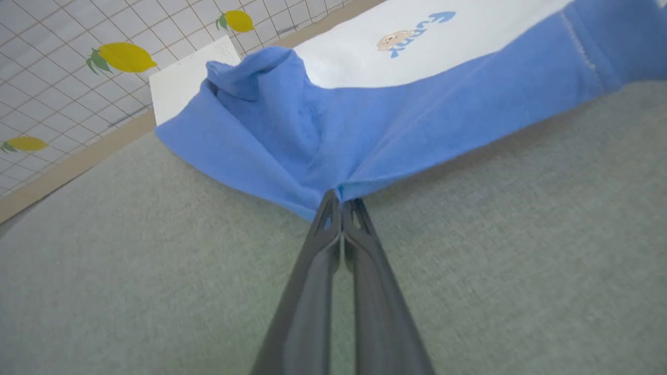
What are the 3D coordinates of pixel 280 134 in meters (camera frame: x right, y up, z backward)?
(-0.032, 0.028, -0.160)

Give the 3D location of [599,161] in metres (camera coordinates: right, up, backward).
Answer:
(0.135, 0.008, -0.123)

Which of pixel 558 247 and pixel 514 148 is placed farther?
pixel 514 148

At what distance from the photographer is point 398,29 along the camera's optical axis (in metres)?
0.207

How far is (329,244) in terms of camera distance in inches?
3.12

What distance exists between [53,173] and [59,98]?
267 millimetres

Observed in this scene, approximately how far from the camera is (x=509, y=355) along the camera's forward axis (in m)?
0.100

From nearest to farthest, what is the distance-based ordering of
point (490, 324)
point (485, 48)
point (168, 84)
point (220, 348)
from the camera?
point (490, 324) < point (220, 348) < point (485, 48) < point (168, 84)

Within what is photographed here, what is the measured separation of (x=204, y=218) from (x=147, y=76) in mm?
646

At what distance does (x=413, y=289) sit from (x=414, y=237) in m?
0.024

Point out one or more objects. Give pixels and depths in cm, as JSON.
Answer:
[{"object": "blue fabric", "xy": [292, 140], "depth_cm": 15.5}, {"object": "white box", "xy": [183, 78], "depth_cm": 59.1}]

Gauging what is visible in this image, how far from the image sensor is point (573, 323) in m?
0.099

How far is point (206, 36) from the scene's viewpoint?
60.4 centimetres

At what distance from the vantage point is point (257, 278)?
0.446ft

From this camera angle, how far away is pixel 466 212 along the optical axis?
12.7 centimetres

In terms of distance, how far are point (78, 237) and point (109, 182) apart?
0.047m

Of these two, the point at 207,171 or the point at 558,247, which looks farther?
the point at 207,171

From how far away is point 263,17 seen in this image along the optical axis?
24.83 inches
